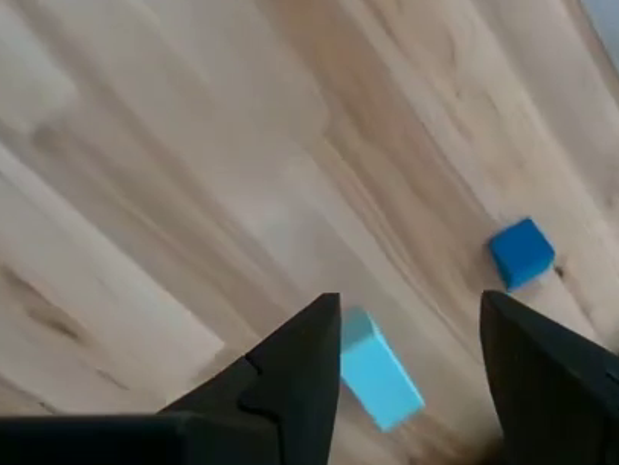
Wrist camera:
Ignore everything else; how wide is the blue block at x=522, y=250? 3.4cm
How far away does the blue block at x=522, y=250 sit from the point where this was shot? 29.7cm
